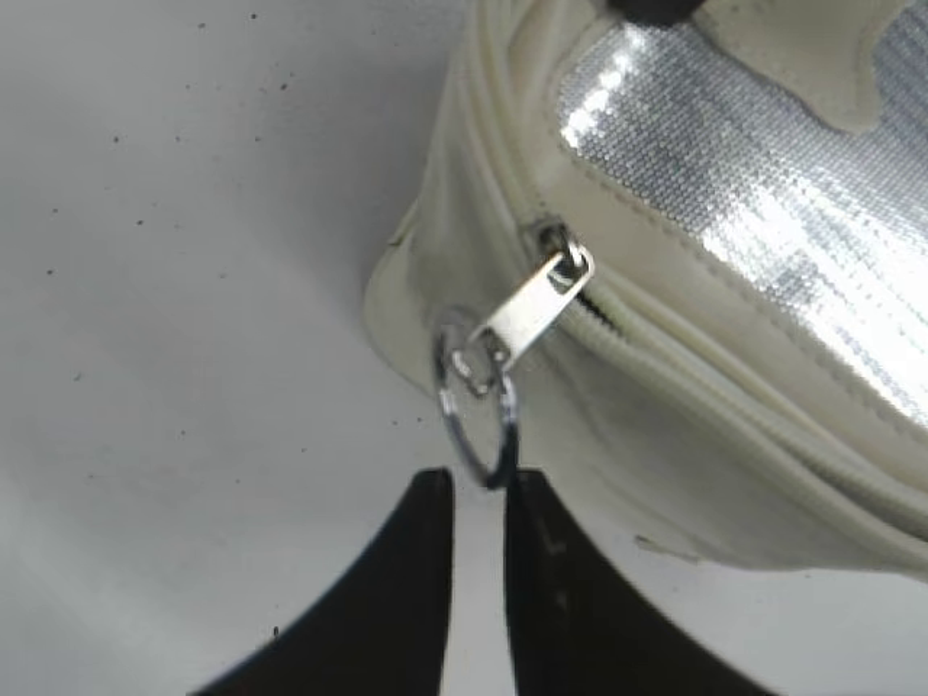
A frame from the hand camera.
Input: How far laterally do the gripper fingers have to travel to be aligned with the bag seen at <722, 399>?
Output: right 3.9 cm
